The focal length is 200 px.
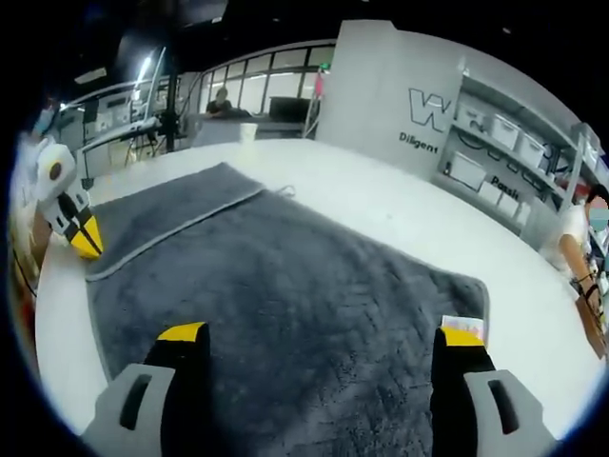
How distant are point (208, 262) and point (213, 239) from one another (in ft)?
0.127

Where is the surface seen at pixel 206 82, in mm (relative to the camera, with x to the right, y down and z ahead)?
(-3403, -4890, 4234)

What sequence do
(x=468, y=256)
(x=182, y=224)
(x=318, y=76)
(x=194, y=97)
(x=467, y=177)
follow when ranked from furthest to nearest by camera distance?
1. (x=194, y=97)
2. (x=318, y=76)
3. (x=467, y=177)
4. (x=468, y=256)
5. (x=182, y=224)

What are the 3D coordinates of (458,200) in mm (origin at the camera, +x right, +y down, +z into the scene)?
(596, -153, 673)

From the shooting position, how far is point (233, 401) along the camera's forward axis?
8.8 cm

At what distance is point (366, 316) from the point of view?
6.50 inches

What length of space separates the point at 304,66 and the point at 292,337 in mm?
4276

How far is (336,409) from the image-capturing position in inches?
3.73

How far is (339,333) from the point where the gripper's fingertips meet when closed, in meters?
0.031

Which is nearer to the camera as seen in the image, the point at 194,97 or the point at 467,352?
the point at 467,352

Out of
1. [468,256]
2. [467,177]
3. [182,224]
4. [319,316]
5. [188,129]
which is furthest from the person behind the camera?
[188,129]

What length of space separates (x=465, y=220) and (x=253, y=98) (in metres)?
4.928

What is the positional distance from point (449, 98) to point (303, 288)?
106.84 inches

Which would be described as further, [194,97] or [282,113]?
[194,97]

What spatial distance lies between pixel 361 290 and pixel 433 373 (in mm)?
120

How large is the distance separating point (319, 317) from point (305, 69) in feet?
13.733

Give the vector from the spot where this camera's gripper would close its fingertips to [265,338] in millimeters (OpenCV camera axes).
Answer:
(-48, 20, 6)

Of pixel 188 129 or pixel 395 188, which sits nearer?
pixel 395 188

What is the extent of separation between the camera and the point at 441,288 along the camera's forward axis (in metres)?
0.202

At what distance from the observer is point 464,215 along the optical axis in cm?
51.4

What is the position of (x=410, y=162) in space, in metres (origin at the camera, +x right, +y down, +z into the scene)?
(1.197, -0.937, 2.191)

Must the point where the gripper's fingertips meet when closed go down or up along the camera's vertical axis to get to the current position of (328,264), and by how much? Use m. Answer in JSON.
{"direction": "up", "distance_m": 0.026}

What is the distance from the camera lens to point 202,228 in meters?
0.225

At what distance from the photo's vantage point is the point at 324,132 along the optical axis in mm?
2486

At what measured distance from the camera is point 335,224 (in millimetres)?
288

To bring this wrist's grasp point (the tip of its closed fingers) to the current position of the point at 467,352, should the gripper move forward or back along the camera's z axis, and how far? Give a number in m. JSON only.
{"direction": "back", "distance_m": 0.065}

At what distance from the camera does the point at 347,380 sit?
114 mm
